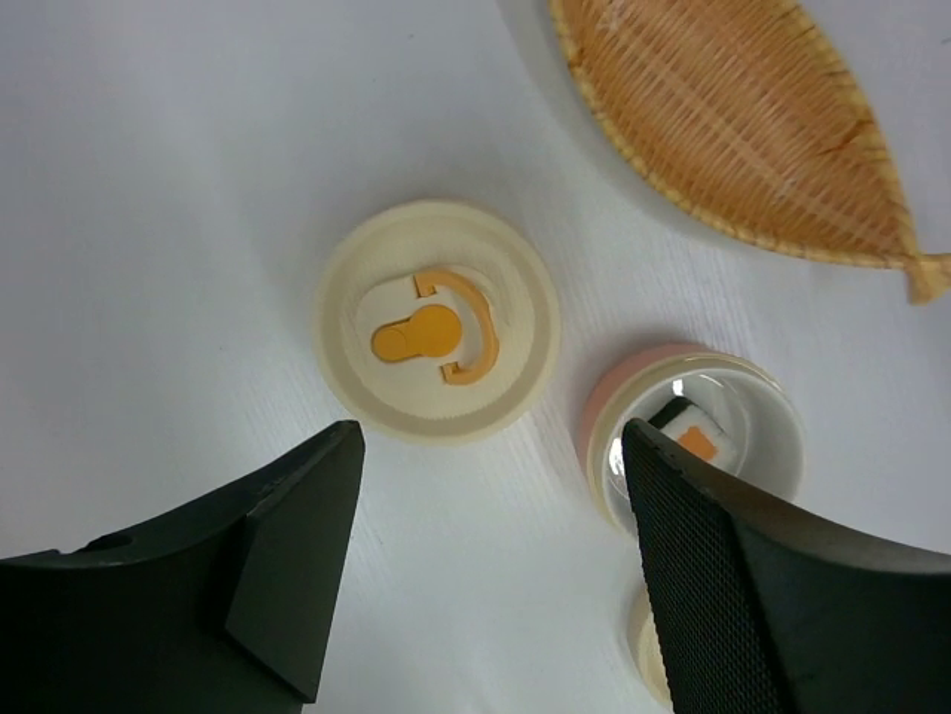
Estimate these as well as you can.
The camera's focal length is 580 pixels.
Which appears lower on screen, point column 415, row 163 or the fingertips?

the fingertips

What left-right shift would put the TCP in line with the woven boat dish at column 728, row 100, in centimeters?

12.7 to the right

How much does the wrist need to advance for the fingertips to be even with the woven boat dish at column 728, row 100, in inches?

8.7

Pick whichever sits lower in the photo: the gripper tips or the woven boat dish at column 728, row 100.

the gripper tips

